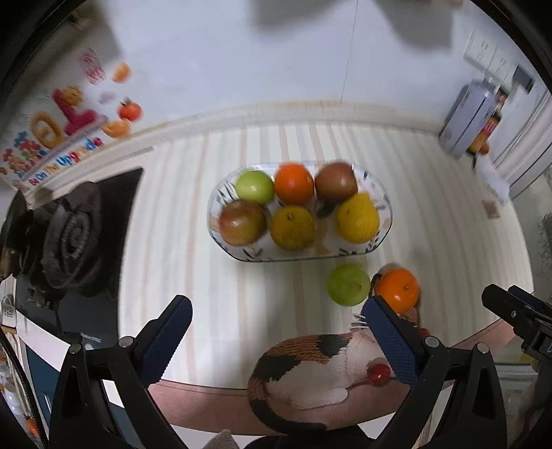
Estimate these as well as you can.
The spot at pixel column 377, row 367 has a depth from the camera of 22.3 cm.
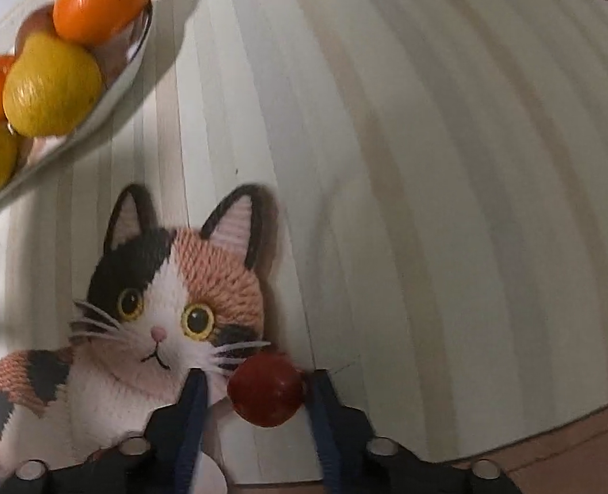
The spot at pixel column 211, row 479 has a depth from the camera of 12.3 cm.
